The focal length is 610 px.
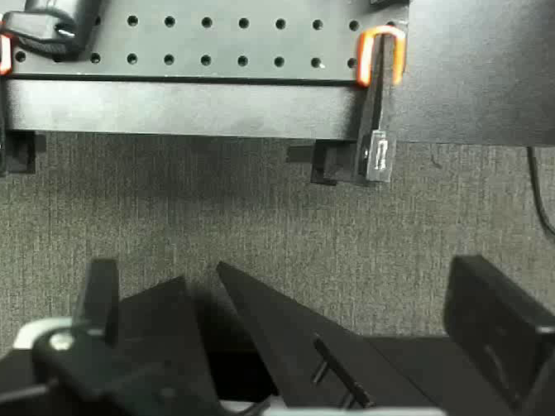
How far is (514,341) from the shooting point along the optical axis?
14.2 cm

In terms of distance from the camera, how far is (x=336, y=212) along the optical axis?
1214 mm

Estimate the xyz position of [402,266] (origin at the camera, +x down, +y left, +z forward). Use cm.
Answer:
(11.6, -24.0, 124.9)

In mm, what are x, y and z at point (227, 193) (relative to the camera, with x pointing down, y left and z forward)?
(-29, 99, 1179)

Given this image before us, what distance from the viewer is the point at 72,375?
0.328ft

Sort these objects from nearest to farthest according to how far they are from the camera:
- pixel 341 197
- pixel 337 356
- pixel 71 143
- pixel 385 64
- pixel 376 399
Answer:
1. pixel 385 64
2. pixel 376 399
3. pixel 337 356
4. pixel 71 143
5. pixel 341 197

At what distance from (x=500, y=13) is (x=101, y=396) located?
442 mm

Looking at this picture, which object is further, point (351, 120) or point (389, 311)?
point (389, 311)

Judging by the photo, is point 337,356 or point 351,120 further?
point 337,356

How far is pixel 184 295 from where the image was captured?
96.6cm

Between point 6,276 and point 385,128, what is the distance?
0.939 meters

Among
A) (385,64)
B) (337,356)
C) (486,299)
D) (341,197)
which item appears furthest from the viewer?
(341,197)

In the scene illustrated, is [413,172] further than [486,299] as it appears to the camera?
Yes

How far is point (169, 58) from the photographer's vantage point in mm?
417

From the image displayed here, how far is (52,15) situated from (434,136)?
278 mm

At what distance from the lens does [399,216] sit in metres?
1.235

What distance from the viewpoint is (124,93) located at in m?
0.415

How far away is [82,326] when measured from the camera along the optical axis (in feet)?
0.384

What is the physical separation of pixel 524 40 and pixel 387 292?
837 mm

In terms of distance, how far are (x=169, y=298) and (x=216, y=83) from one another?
1.982 ft

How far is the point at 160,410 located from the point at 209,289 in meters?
1.122

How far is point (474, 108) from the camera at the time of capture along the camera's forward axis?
1.528 feet

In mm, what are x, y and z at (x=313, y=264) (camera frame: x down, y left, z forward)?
(111, -68, 1220)
